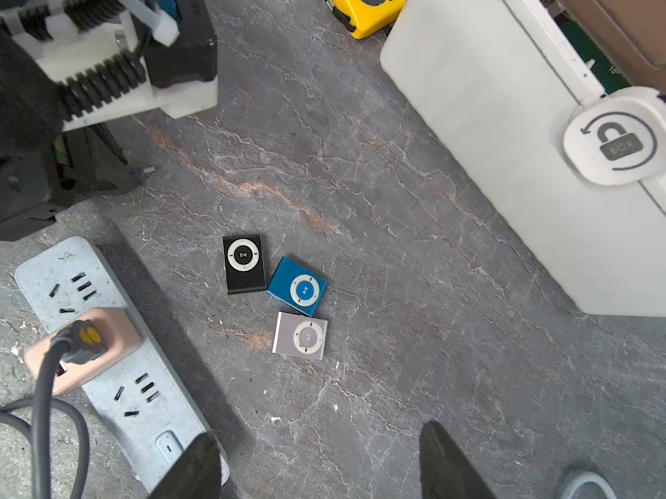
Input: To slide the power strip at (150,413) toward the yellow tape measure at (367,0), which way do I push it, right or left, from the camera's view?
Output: right
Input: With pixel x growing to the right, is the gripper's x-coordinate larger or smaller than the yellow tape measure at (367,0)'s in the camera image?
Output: smaller
